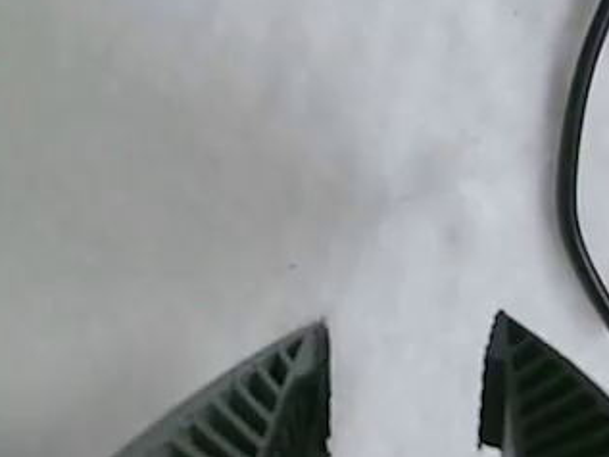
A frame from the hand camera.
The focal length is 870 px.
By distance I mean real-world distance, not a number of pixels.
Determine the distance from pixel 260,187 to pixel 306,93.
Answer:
1.9 centimetres
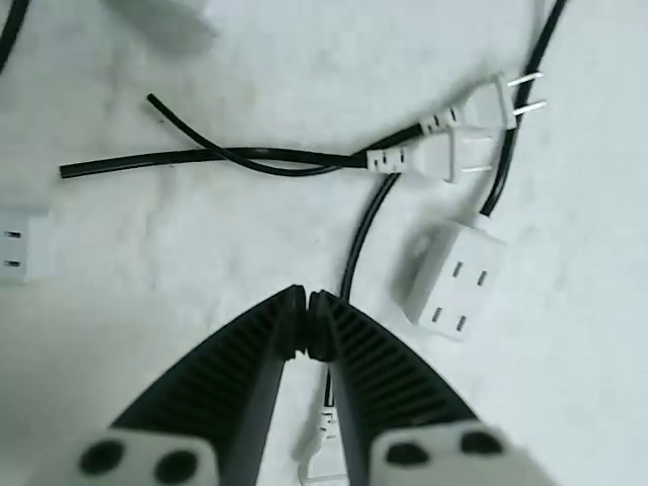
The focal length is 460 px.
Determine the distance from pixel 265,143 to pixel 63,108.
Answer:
8.6 centimetres
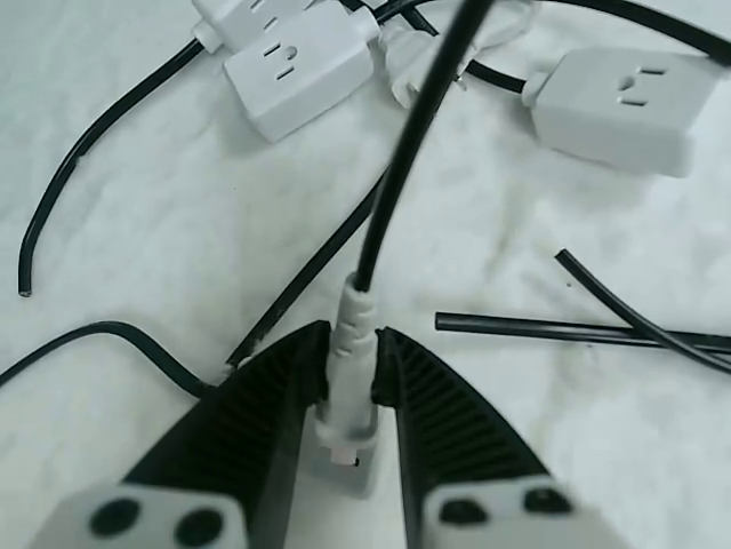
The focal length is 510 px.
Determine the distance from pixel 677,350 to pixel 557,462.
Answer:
4.5 centimetres
